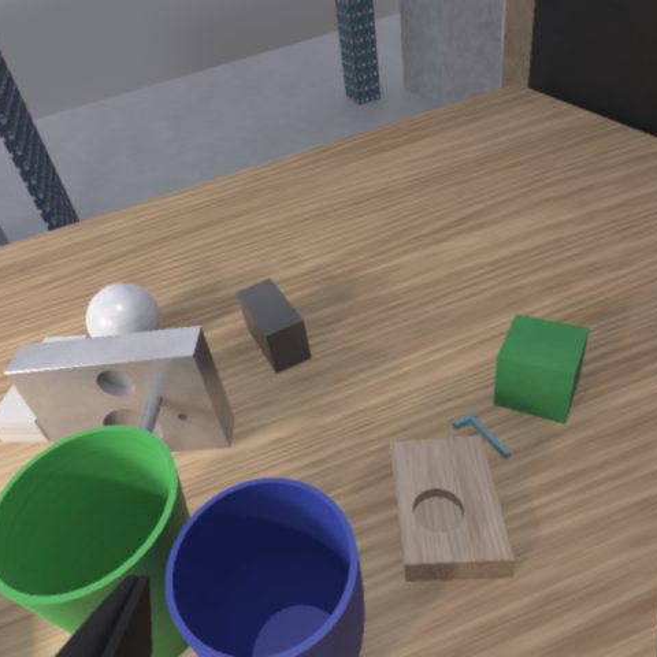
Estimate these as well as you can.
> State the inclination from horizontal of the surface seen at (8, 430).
90 deg
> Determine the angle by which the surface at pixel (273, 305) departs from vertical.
90 deg
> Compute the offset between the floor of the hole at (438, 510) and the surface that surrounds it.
0.008m
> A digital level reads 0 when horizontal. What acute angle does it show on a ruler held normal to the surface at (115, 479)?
8 deg
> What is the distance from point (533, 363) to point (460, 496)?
0.086m
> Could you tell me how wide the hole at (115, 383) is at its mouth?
0.022m
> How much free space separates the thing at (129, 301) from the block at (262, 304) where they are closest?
0.063m
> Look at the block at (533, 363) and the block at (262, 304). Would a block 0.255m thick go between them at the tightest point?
no
